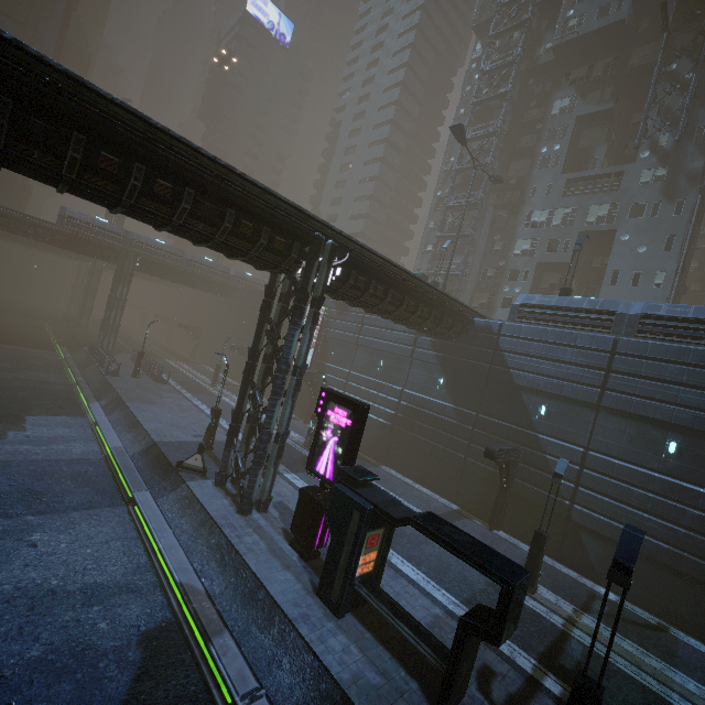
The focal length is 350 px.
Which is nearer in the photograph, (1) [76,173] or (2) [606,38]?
(1) [76,173]

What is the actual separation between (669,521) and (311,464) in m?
16.1

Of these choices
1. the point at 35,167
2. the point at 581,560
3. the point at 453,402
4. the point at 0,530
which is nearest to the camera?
the point at 35,167

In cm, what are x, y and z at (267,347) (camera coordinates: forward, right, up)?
(1698, -411, 24)

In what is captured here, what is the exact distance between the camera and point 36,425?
20.2 metres

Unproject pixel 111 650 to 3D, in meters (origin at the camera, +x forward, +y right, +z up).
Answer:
(8.91, -6.09, -7.54)

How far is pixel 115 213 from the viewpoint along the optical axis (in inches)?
439

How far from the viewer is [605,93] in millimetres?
33812

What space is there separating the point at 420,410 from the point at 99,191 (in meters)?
21.2

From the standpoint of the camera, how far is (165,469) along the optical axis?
17516 millimetres

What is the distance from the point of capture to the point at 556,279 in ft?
116

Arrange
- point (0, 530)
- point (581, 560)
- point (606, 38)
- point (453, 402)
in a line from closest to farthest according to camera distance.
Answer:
1. point (0, 530)
2. point (581, 560)
3. point (453, 402)
4. point (606, 38)

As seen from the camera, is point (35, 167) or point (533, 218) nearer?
point (35, 167)

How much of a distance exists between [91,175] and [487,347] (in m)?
20.9

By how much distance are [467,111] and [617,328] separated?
129 feet

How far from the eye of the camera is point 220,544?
1289 cm

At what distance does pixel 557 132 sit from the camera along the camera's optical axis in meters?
36.3

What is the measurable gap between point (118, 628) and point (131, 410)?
669 inches

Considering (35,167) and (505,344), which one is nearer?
(35,167)

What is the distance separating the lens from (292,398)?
49.7 feet

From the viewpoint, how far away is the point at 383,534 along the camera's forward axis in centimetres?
1145

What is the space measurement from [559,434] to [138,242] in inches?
1721

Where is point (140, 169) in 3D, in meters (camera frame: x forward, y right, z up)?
(9.57, -5.76, 4.98)
